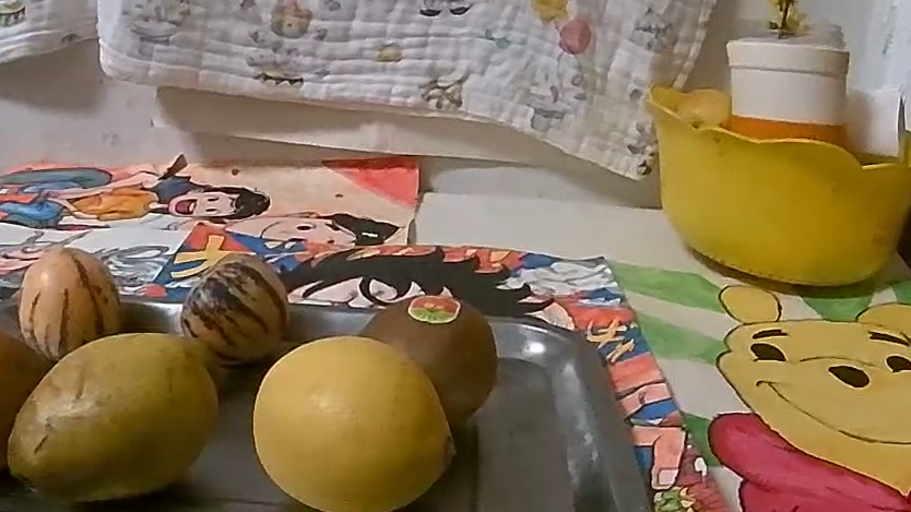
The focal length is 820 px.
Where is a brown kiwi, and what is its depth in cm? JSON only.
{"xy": [446, 335], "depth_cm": 28.7}
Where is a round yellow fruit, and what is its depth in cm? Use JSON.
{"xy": [348, 419], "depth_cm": 24.2}
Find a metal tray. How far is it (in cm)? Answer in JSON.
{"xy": [543, 503], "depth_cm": 26.9}
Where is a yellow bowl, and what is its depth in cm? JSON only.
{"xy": [792, 212], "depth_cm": 42.7}
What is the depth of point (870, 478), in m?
0.284
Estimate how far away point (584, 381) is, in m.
0.324
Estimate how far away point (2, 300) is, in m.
0.404
